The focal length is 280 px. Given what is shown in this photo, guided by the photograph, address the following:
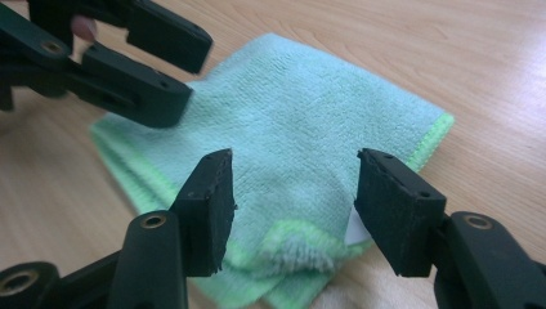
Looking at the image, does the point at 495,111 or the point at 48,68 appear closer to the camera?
the point at 48,68

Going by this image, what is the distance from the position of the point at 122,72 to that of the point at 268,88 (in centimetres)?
6.4

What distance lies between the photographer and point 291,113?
121 mm

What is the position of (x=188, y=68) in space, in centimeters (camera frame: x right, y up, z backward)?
(-4.6, 4.7, -15.4)

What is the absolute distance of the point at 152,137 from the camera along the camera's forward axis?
0.406 feet

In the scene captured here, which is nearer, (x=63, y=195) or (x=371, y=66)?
(x=63, y=195)

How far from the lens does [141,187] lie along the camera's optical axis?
114 mm

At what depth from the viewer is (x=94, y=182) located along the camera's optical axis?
0.147 m

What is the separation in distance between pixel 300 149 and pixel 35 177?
0.488 ft

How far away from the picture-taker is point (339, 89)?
0.129 metres

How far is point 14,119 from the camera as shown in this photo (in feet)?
0.610

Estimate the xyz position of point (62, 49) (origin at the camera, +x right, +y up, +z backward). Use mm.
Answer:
(-61, 31, -81)

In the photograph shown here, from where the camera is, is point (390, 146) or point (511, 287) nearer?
point (511, 287)

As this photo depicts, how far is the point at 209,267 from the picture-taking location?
0.066 metres

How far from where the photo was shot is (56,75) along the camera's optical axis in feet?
0.269

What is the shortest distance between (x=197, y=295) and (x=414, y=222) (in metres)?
0.073

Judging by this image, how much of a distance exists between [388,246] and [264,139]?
61 mm
